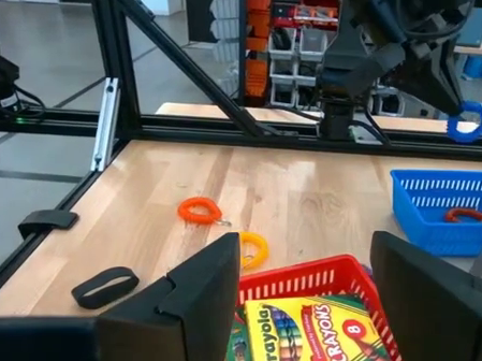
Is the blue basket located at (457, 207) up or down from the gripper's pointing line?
It's down in the gripper's frame.
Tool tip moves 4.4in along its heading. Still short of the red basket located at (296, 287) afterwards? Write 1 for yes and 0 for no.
1
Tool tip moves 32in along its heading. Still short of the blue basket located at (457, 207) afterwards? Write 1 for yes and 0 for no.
0
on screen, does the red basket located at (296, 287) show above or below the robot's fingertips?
In the camera image, the red basket located at (296, 287) is below the robot's fingertips.
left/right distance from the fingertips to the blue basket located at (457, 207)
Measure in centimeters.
Should be 24.0cm to the right.
